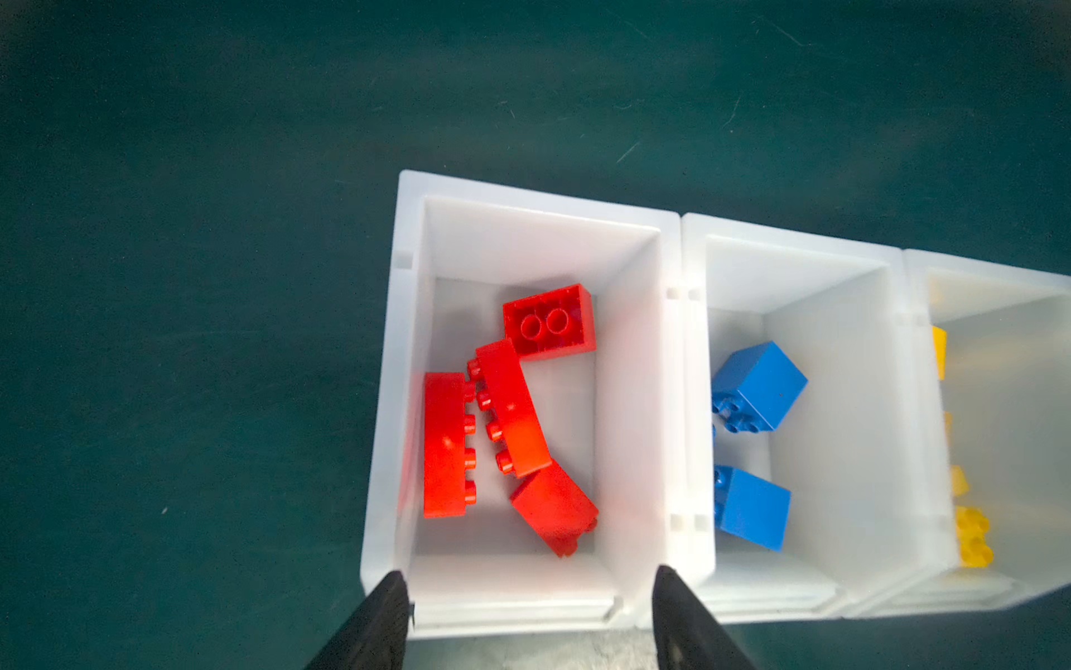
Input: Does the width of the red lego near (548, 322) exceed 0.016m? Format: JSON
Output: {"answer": true}
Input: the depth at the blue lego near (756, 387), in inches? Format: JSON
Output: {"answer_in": 8.2}
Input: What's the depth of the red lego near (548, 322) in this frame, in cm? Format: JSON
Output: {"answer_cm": 20.5}
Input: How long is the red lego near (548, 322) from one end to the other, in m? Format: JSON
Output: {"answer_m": 0.050}
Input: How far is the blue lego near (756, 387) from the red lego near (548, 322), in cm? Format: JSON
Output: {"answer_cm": 12.0}
